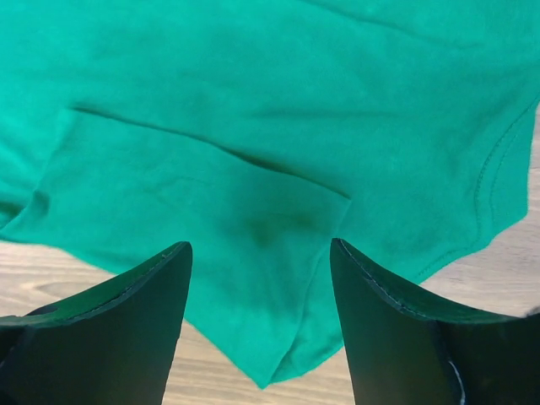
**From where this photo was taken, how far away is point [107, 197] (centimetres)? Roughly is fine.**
19

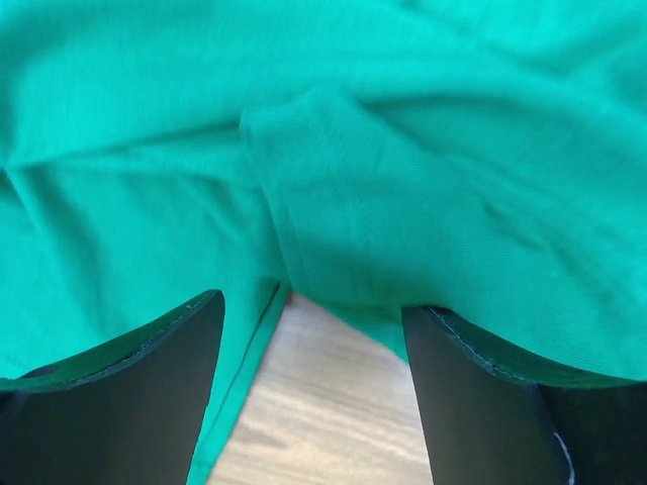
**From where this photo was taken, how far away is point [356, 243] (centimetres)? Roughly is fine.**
15

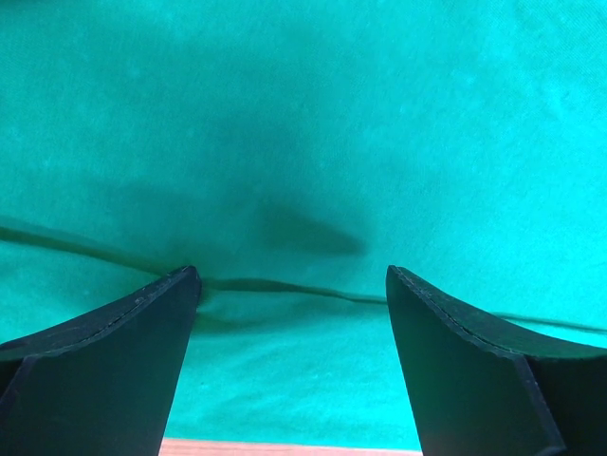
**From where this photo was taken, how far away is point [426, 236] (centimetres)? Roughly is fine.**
16

